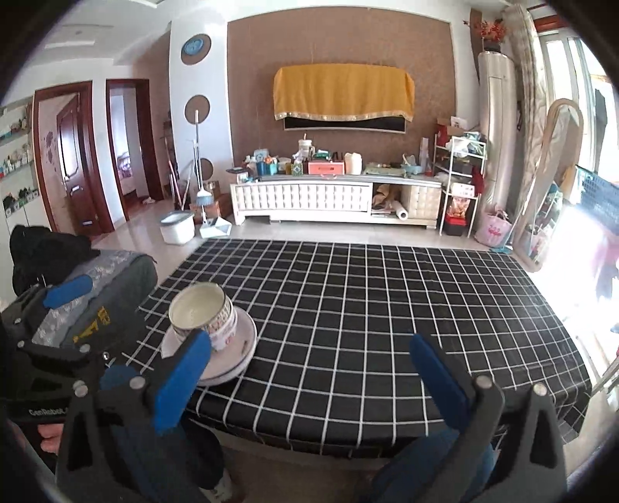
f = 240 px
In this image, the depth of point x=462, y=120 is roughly 145 cm.
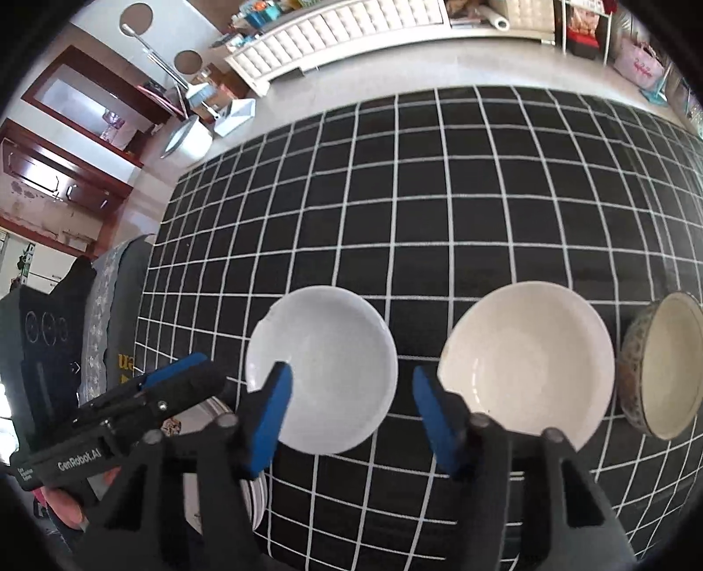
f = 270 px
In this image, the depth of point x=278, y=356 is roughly 20 cm.
